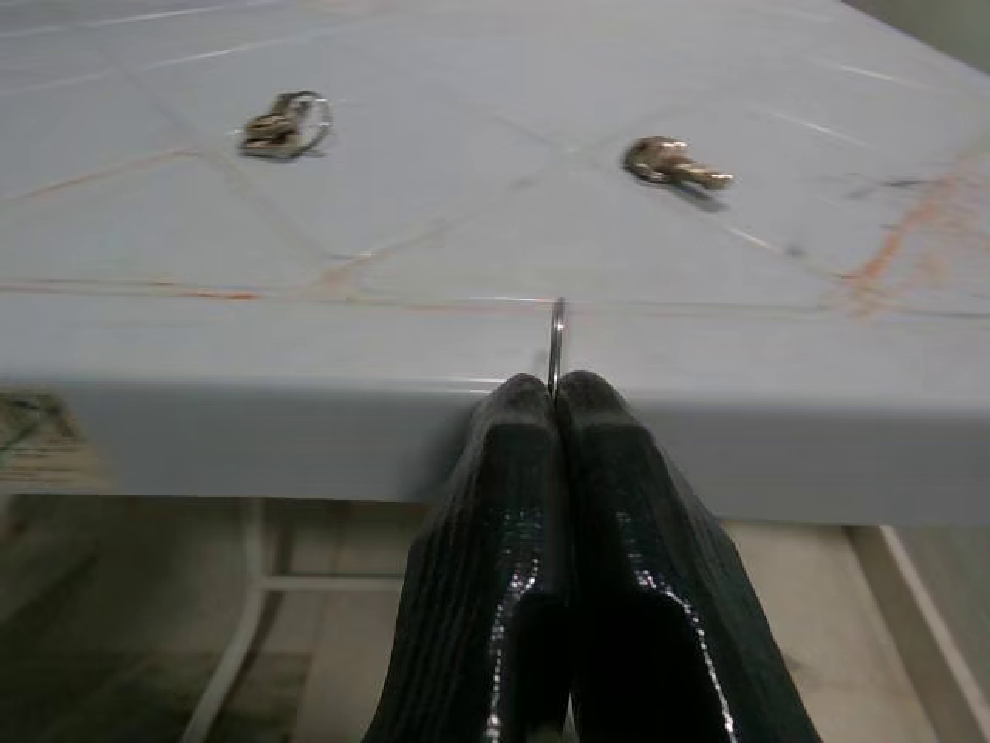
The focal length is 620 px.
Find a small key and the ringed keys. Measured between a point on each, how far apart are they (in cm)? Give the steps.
Small key: at (676, 163), depth ≈ 20.7 cm
Ringed keys: at (282, 127), depth ≈ 21.0 cm
Gap in the image plane ≈ 13.4 cm
Depth gap = 21.0 - 20.7 = 0.3 cm
Distance = sqrt(gap in the image plane^2 + depth gap^2) = sqrt(13.4^2 + 0.3^2) = 13.4 cm
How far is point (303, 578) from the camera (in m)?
0.859
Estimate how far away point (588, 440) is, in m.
0.073
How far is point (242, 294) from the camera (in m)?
0.143
